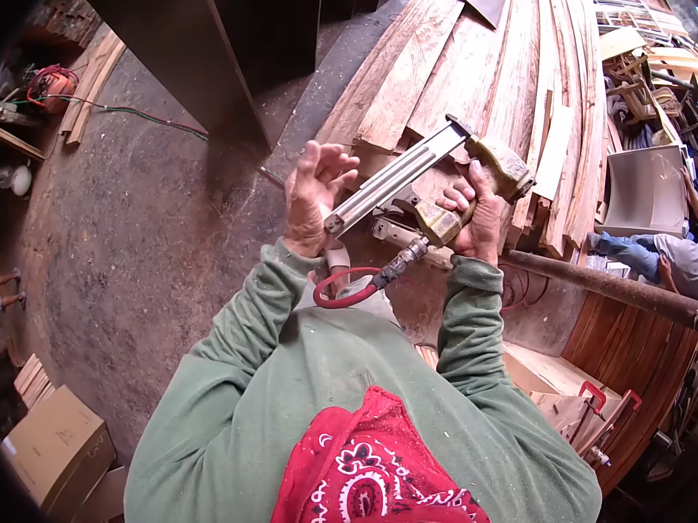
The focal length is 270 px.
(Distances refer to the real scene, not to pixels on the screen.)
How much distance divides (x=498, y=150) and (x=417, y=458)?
1.271 feet

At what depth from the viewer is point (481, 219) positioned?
1.039 ft

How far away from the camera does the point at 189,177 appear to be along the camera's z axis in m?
1.17

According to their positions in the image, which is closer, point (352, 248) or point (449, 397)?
point (449, 397)

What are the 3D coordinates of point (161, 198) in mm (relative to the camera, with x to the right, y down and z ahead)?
(-1041, -336, 1189)

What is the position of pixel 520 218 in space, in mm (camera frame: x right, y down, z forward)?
(681, -170, 908)

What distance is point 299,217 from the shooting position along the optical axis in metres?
0.31

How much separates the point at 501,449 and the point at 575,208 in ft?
4.34

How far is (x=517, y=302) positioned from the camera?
4.812 ft

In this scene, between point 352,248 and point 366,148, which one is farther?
point 352,248

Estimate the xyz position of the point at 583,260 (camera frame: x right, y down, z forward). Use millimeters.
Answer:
(1480, 0, 1228)

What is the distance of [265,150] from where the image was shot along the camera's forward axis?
1213mm

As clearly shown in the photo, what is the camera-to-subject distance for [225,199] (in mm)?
1219

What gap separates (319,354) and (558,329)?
212.3 cm

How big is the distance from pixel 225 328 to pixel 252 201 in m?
1.05

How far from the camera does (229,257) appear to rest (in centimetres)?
127.1

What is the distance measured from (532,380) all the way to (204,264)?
66.45 inches

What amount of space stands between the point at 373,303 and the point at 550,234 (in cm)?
95.8

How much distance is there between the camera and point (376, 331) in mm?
417

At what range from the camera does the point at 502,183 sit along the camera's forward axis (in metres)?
0.33

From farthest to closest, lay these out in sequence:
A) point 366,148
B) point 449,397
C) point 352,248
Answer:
1. point 352,248
2. point 366,148
3. point 449,397

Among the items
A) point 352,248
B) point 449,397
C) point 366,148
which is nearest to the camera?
point 449,397
